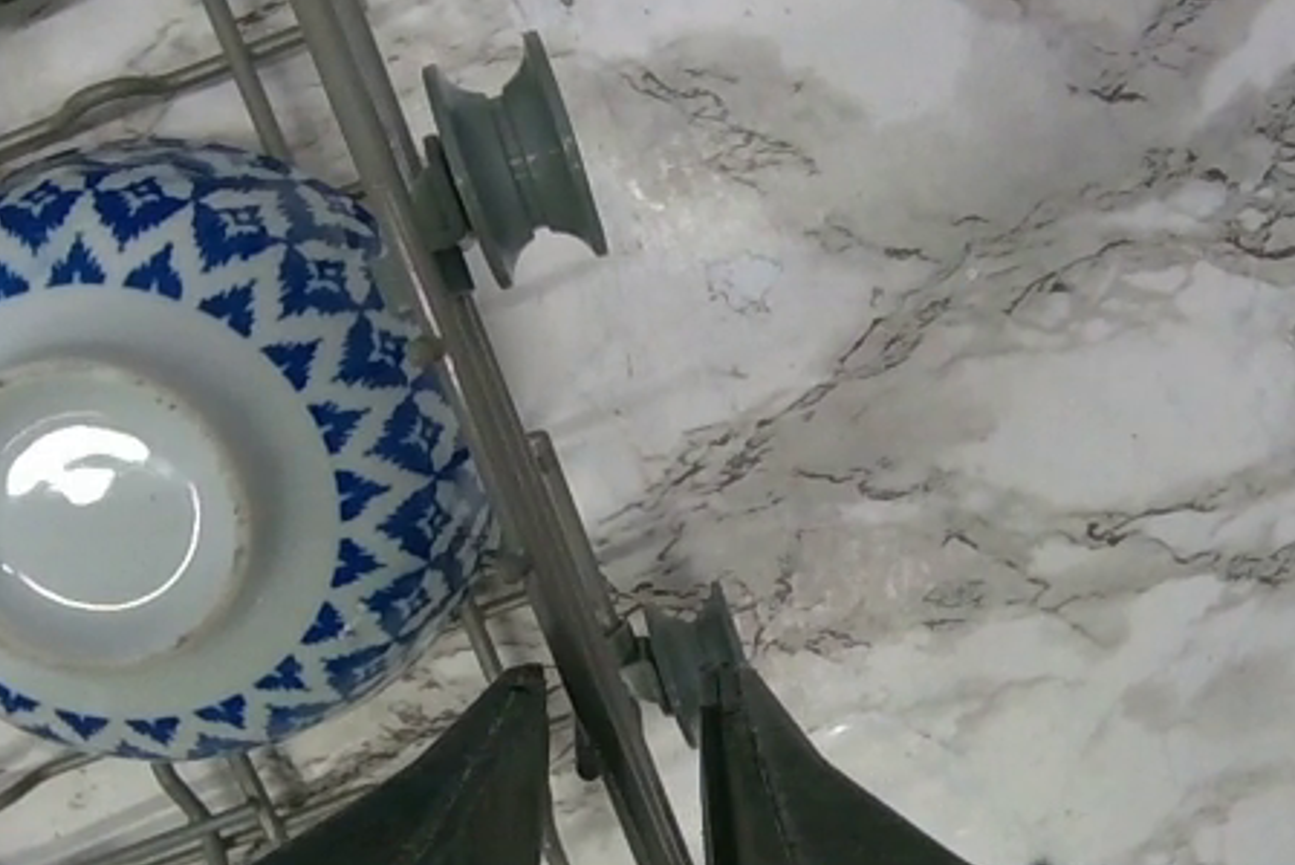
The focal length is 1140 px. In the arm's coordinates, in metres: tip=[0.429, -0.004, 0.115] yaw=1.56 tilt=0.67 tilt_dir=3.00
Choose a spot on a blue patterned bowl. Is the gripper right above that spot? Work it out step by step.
Blue patterned bowl: at (160, 496)
Going straight down, the gripper lands at: (625, 670)
Error right in the image ≈ -0.067 m
Error up in the image ≈ 0.024 m
Image right, in the arm's axes = (cos(yaw), sin(yaw)) = (cos(1.56), sin(1.56)) = (0.011, 1.000)
Image up, in the arm's axes = (-sin(yaw), cos(yaw)) = (-1.000, 0.011)
Move = error right × image right + error up × image up = -0.067 × (0.011, 1.000) + 0.024 × (-1.000, 0.011) = (-0.025, -0.067) m
New position = tip + move = (0.429, -0.004) + (-0.025, -0.067) = (0.404, -0.071) m
Distance to move = √((-0.025)² + (-0.067)²) = 0.072 m
Lined up (within 0.02 m)? 0.072 ≥ 0.02, so no
